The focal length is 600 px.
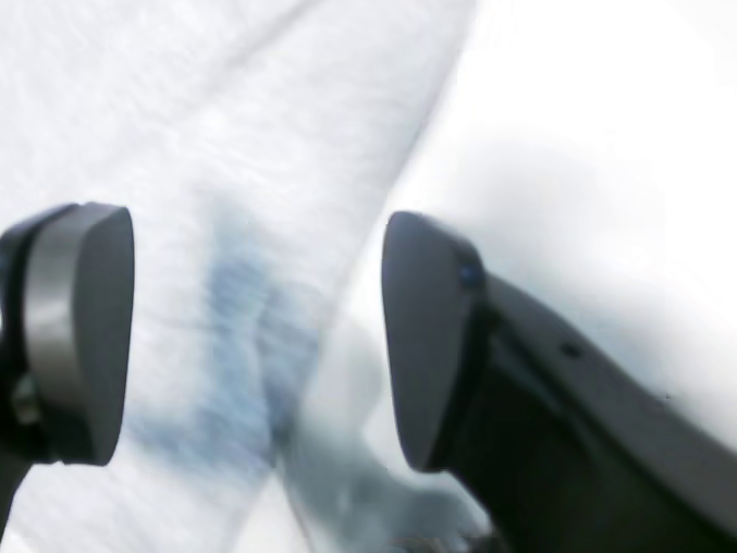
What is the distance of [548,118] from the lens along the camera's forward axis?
148mm

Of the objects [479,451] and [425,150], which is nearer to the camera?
[479,451]

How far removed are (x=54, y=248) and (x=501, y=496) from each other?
6.9 centimetres

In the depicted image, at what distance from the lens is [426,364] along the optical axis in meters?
0.094

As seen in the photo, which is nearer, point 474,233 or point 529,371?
point 529,371

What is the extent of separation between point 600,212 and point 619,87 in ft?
0.089

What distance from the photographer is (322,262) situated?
0.530 ft

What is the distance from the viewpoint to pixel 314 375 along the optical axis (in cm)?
16.4

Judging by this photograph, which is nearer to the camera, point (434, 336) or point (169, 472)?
point (434, 336)

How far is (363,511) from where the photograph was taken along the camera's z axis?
163 mm

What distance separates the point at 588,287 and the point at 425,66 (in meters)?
0.065

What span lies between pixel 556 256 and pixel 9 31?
180mm

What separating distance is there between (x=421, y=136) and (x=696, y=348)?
0.077 metres

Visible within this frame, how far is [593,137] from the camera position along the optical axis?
147mm

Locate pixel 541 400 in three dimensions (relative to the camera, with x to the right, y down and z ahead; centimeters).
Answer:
(2.0, 1.5, 7.5)

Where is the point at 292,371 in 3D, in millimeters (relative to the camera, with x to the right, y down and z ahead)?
(-22, 27, 166)

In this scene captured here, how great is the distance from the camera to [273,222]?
16.4 centimetres

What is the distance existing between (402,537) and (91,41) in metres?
0.171

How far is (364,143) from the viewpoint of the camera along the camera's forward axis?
157mm

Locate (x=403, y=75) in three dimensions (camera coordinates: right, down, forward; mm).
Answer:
(8, -50, 155)

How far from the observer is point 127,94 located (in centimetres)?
17.2
